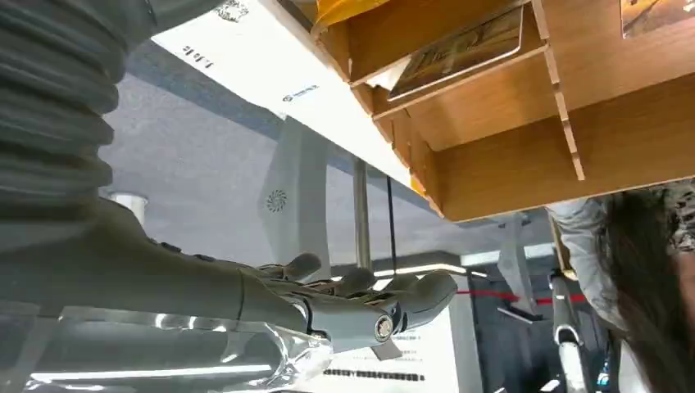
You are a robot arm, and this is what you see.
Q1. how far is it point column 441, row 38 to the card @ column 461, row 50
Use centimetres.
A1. 2.7 centimetres

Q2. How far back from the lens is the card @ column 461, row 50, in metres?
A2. 0.151 metres

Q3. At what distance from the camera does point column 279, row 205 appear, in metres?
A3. 1.324 metres

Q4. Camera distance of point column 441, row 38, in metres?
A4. 0.172 metres

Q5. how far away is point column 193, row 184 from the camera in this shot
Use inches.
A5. 97.3 inches

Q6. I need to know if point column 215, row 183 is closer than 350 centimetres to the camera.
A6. Yep

